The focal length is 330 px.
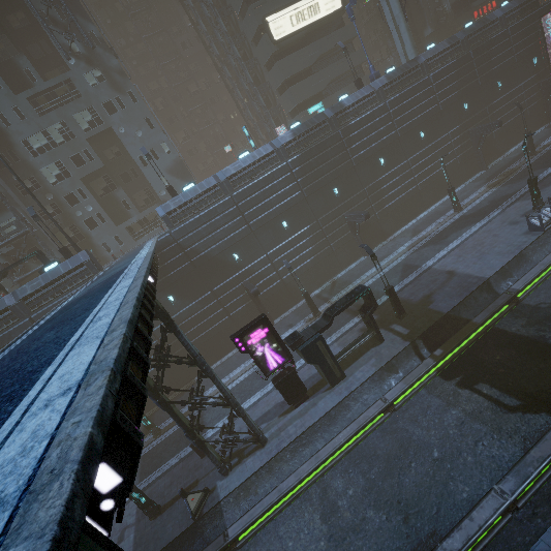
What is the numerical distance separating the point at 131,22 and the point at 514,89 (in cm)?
5894

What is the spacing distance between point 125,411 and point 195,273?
2509 cm

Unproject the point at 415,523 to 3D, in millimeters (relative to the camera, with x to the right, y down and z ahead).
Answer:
(5387, 9551, 12014)

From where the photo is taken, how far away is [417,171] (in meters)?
34.6

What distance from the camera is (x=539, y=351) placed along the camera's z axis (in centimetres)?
1527

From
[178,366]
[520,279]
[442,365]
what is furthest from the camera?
[178,366]

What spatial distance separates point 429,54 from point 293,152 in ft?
60.7

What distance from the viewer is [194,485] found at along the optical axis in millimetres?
18658

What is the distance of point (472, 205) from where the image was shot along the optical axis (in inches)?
1211

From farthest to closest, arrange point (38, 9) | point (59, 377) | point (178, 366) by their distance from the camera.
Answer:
point (38, 9)
point (178, 366)
point (59, 377)

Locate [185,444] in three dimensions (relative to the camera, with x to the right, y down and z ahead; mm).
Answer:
(-6052, 11513, 22540)

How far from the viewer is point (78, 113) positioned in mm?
37267

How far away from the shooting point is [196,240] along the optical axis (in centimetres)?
2879

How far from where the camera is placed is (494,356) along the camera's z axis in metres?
16.4

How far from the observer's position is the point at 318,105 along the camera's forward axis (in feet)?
138

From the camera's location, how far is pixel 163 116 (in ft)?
200

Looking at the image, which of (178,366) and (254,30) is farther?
(254,30)

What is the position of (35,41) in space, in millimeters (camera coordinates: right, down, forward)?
(-25975, -25396, 39024)

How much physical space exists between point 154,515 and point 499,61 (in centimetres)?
5145

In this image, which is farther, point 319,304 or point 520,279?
point 319,304

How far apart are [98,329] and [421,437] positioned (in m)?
15.4

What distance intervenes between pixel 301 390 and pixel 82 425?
1875 cm

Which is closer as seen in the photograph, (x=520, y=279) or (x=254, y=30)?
(x=520, y=279)
